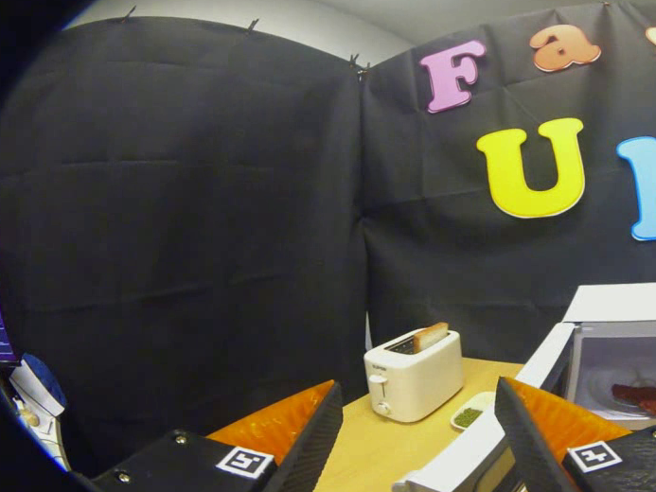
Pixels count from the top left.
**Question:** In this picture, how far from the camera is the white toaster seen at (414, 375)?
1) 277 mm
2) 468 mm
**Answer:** 2) 468 mm

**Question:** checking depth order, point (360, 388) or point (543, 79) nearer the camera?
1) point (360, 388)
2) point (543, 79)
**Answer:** 2) point (543, 79)

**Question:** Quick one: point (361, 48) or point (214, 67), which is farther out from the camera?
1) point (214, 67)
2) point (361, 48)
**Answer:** 2) point (361, 48)

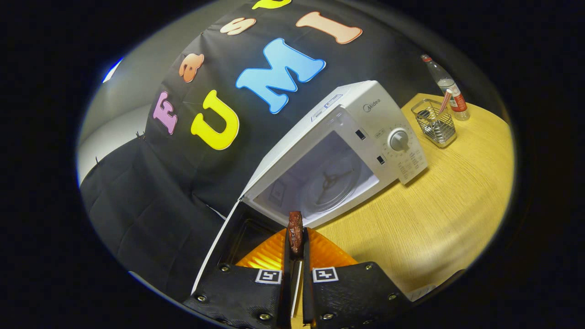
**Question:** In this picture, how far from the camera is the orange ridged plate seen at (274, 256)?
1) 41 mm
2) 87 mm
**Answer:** 2) 87 mm

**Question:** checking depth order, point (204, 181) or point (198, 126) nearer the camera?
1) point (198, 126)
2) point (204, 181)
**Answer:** 1) point (198, 126)

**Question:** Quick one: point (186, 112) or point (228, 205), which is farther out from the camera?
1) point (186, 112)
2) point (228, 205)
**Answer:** 2) point (228, 205)

